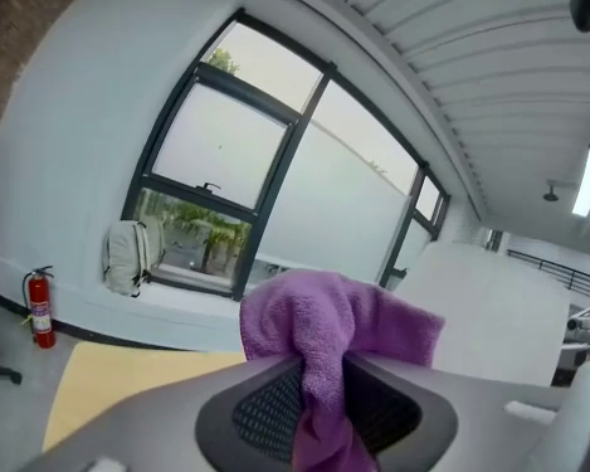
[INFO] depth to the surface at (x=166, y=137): 1.1 metres
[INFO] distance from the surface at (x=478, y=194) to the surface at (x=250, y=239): 3.5 metres
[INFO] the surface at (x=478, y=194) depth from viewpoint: 2.3 metres
